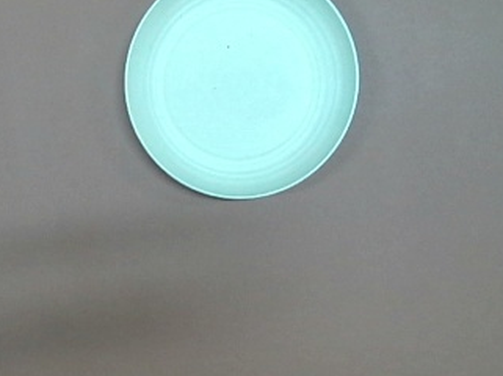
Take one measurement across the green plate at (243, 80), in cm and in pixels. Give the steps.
Real span ≈ 22.6 cm
Edges: (124, 80), (359, 80)
Span in pixels = 359 − 124 = 235 px
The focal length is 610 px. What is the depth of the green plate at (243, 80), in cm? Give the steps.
Depth = focal length × real span / span in pixels = 610 × 22.6 / 235 = 58.7 cm
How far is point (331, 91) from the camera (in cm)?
59.1
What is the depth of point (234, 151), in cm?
60.7
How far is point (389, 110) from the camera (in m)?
0.60
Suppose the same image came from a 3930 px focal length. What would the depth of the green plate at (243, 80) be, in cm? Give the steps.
Depth = focal length × real span / span in pixels = 3930 × 22.6 / 235 = 377.9 cm
